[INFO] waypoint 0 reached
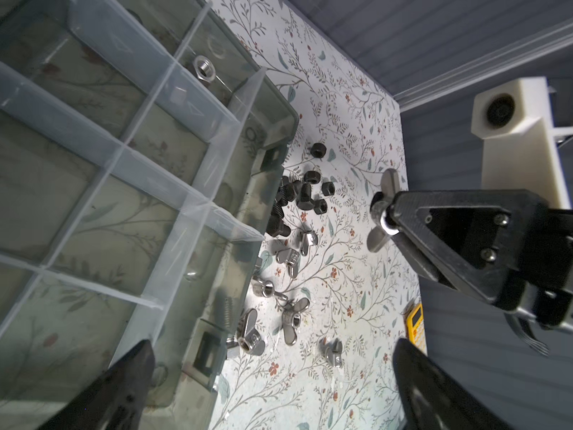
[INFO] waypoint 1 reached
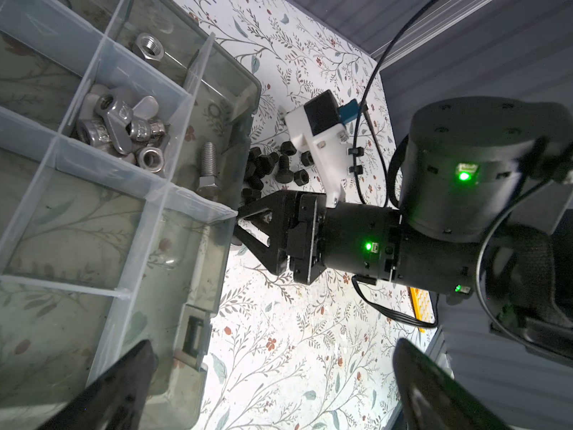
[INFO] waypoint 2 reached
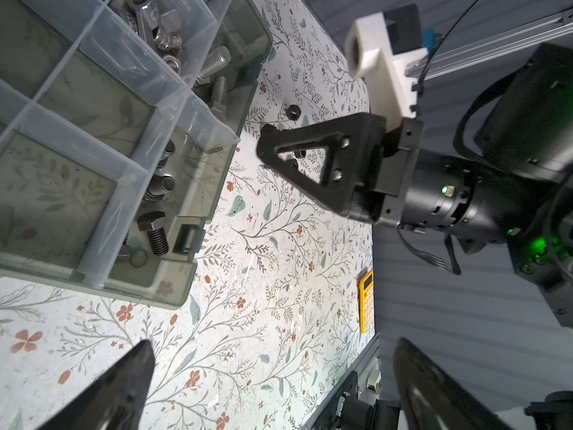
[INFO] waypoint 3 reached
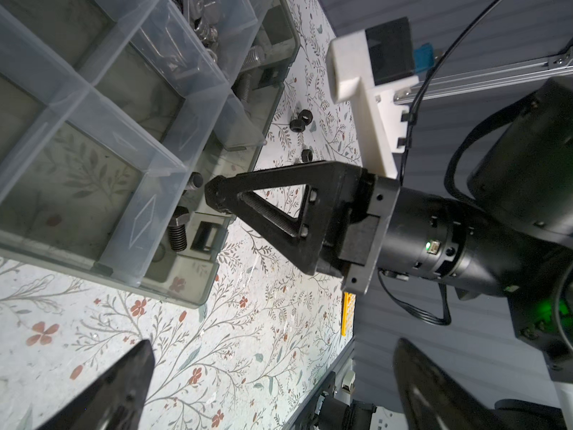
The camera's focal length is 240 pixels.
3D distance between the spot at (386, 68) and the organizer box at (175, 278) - 22 centimetres
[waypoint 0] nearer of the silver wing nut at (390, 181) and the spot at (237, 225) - The silver wing nut at (390, 181)
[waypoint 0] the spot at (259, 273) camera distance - 28 centimetres
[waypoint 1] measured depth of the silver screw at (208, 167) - 24 centimetres
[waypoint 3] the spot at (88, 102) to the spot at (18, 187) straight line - 6 centimetres
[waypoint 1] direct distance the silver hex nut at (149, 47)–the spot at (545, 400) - 98 centimetres
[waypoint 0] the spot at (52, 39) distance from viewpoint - 16 centimetres
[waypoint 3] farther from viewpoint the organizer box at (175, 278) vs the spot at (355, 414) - The spot at (355, 414)
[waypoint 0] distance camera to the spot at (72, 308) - 16 centimetres
